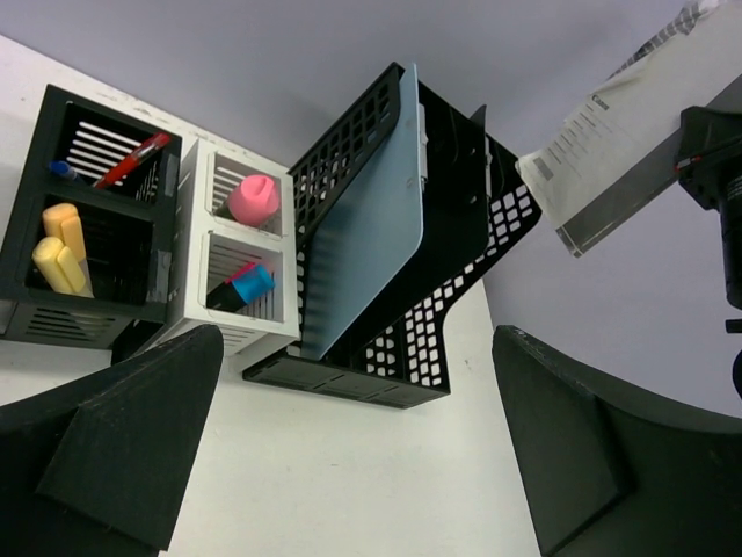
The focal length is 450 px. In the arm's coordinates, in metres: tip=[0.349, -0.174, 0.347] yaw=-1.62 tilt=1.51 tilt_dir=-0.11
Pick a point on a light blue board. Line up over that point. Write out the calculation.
Light blue board: pixel (369, 234)
Going straight down, the gripper lands at: (88, 489)
Gap right in the image ≈ 0.115 m
Gap up in the image ≈ 0.193 m
Image right, in the arm's axes = (cos(yaw), sin(yaw)) = (cos(-1.62), sin(-1.62)) = (-0.049, -0.999)
Image up, in the arm's axes = (-sin(yaw), cos(yaw)) = (0.999, -0.049)
Move = gap right * image right + gap up * image up = 0.115 * (-0.049, -0.999) + 0.193 * (0.999, -0.049) = (0.187, -0.124) m
Goal = tip + move = (0.349, -0.174) + (0.187, -0.124) = (0.536, -0.298) m
Length of the move = sqrt(0.187^2 + (-0.124)^2) = 0.224 m
Lined up before moving (within 0.02 m)? 0.224 >= 0.02, so no
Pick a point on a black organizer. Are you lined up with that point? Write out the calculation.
Black organizer: pixel (128, 217)
Going straight down, the gripper lands at: (88, 489)
Gap right in the image ≈ -0.058 m (as if seen from straight overhead; perspective puts the point's pixel right of the landing spot)
Gap up in the image ≈ 0.173 m
Image right, in the arm's axes = (cos(yaw), sin(yaw)) = (cos(-1.62), sin(-1.62)) = (-0.049, -0.999)
Image up, in the arm's axes = (-sin(yaw), cos(yaw)) = (0.999, -0.049)
Move = gap right * image right + gap up * image up = -0.058 * (-0.049, -0.999) + 0.173 * (0.999, -0.049) = (0.176, 0.049) m
Goal = tip + move = (0.349, -0.174) + (0.176, 0.049) = (0.525, -0.125) m
Length of the move = sqrt(0.176^2 + 0.049^2) = 0.183 m
Lined up (within 0.02 m)? 0.183 >= 0.02, so no
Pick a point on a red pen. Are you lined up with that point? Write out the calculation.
Red pen: pixel (158, 139)
Going straight down, the gripper lands at: (88, 489)
Gap right in the image ≈ -0.060 m (as if seen from straight overhead; perspective puts the point's pixel right of the landing spot)
Gap up in the image ≈ 0.256 m
Image right, in the arm's axes = (cos(yaw), sin(yaw)) = (cos(-1.62), sin(-1.62)) = (-0.049, -0.999)
Image up, in the arm's axes = (-sin(yaw), cos(yaw)) = (0.999, -0.049)
Move = gap right * image right + gap up * image up = -0.060 * (-0.049, -0.999) + 0.256 * (0.999, -0.049) = (0.259, 0.047) m
Goal = tip + move = (0.349, -0.174) + (0.259, 0.047) = (0.608, -0.127) m
Length of the move = sqrt(0.259^2 + 0.047^2) = 0.263 m
Lined up (within 0.02 m)? 0.263 >= 0.02, so no
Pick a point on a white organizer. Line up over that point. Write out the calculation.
White organizer: pixel (215, 246)
Going straight down, the gripper lands at: (88, 489)
Gap right in the image ≈ 0.018 m
Gap up in the image ≈ 0.193 m
Image right, in the arm's axes = (cos(yaw), sin(yaw)) = (cos(-1.62), sin(-1.62)) = (-0.049, -0.999)
Image up, in the arm's axes = (-sin(yaw), cos(yaw)) = (0.999, -0.049)
Move = gap right * image right + gap up * image up = 0.018 * (-0.049, -0.999) + 0.193 * (0.999, -0.049) = (0.192, -0.027) m
Goal = tip + move = (0.349, -0.174) + (0.192, -0.027) = (0.541, -0.201) m
Length of the move = sqrt(0.192^2 + (-0.027)^2) = 0.194 m
Lined up before moving (within 0.02 m)? 0.194 >= 0.02, so no
